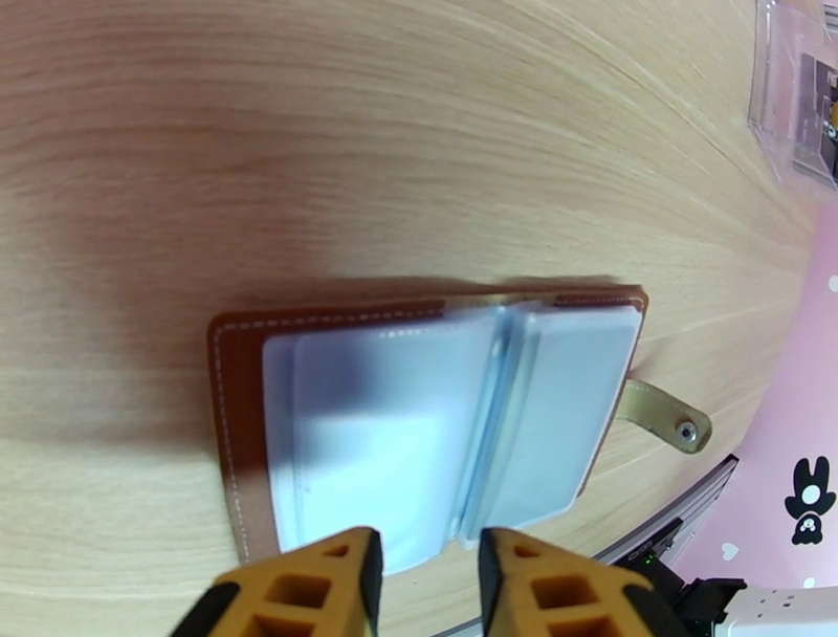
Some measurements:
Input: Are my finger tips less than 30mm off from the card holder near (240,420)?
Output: No.
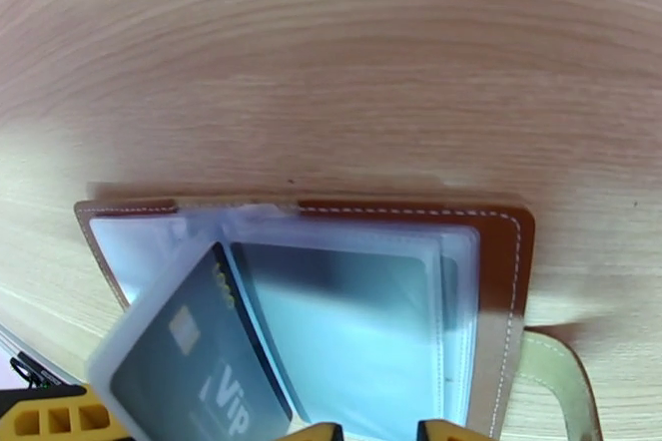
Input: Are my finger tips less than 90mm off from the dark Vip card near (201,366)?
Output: Yes.
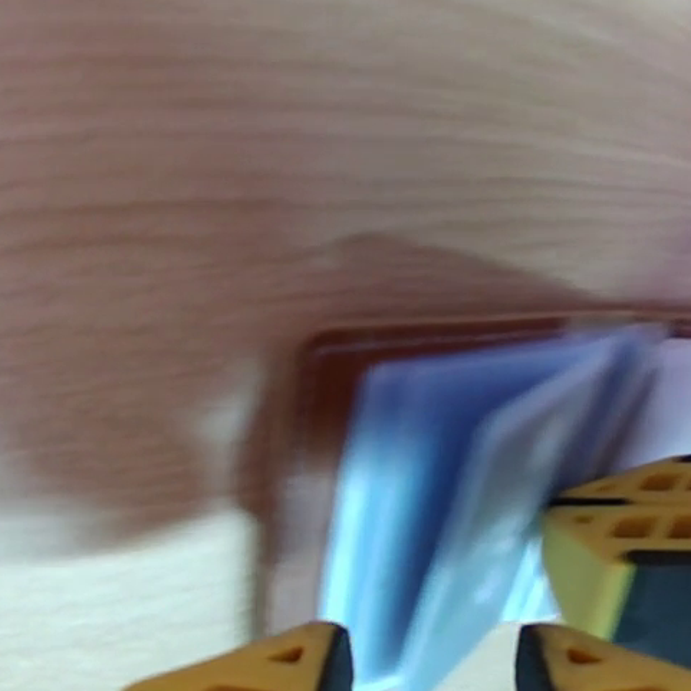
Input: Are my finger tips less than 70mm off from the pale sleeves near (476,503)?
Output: Yes.
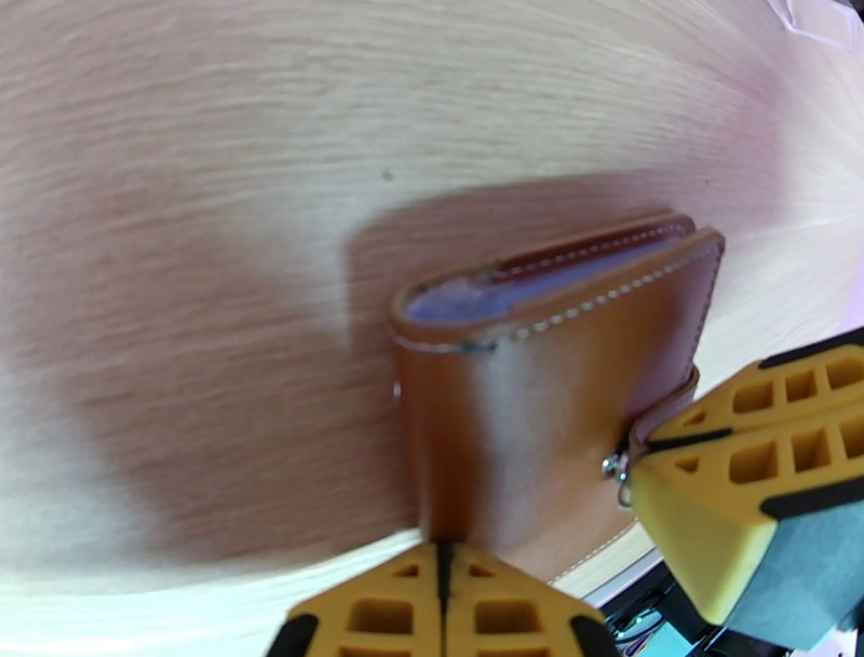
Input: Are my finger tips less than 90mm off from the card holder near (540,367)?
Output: Yes.
